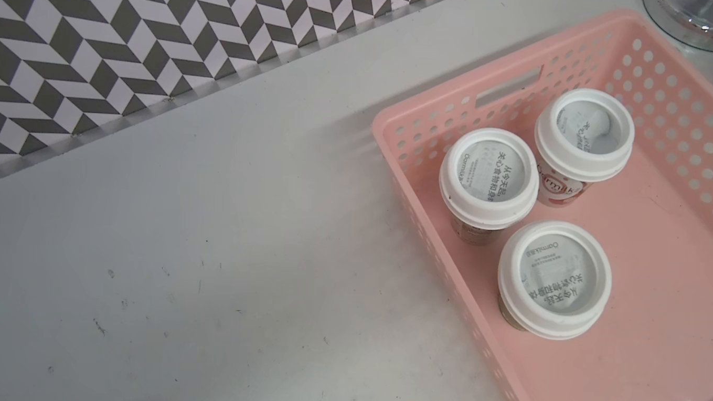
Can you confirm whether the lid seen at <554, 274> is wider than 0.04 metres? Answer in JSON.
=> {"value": true}
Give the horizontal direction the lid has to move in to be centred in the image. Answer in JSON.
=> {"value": "left"}
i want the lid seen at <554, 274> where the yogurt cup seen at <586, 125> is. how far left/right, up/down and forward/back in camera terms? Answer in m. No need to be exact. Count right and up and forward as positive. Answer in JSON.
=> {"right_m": 0.05, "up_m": 0.11, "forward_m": 0.05}
